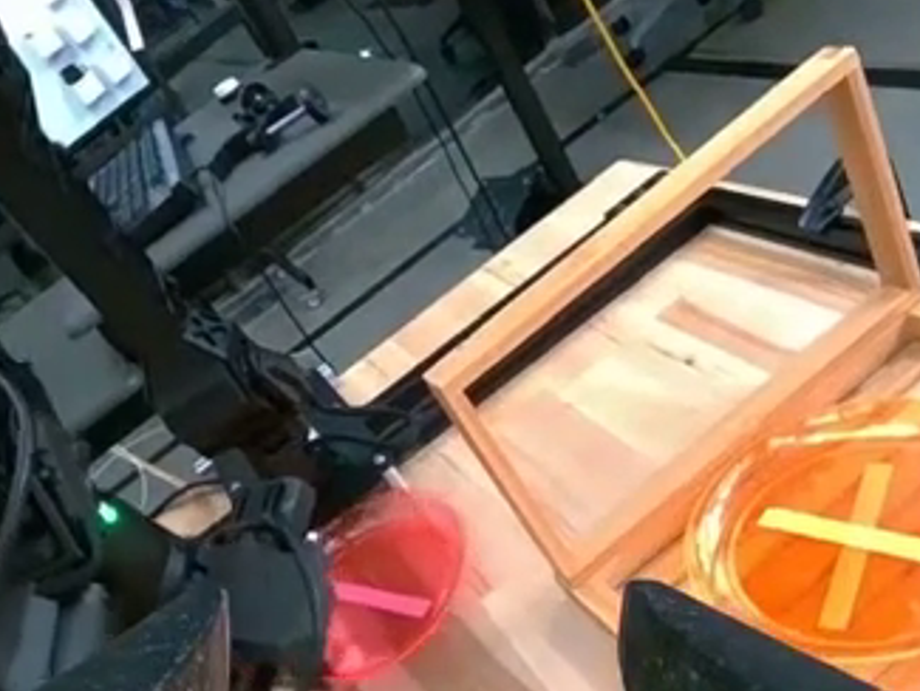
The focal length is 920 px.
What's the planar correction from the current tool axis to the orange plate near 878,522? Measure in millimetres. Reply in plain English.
The sideways and vertical offset from the gripper's axis to the orange plate near 878,522 is 241 millimetres right and 120 millimetres down.
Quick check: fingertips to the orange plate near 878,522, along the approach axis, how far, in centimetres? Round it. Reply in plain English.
In the pointing direction, the distance still to close between the jaws and the orange plate near 878,522 is 30 centimetres.
